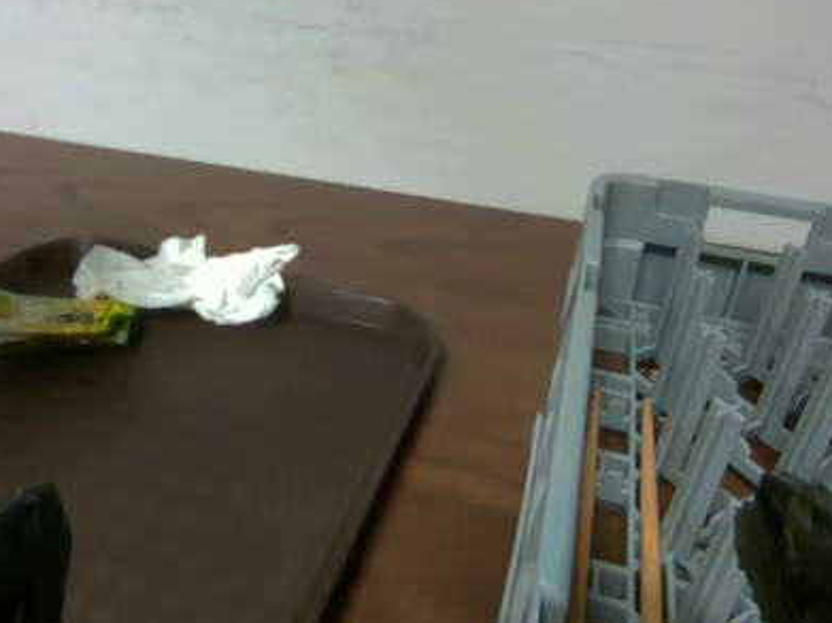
What's the z-distance of the brown serving tray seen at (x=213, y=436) from the camera? A rough figure will do. Answer: 35 centimetres.
How far ahead of your fingertips is the tissue, counting only the way the gripper faces? A rough figure will do. Answer: 32 centimetres.
